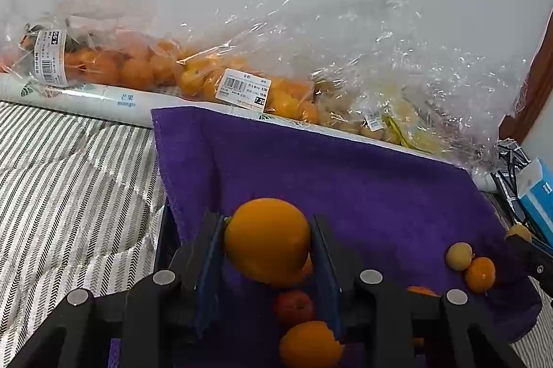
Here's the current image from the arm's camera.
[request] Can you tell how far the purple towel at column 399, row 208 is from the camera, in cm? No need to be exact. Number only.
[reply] 27
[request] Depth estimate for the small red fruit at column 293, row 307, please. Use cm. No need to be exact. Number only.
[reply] 14
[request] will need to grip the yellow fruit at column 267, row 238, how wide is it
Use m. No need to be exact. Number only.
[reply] 0.03
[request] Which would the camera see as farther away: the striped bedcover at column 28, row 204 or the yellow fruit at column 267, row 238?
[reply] striped bedcover
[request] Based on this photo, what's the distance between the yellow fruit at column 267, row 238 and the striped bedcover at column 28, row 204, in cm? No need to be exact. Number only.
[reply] 18
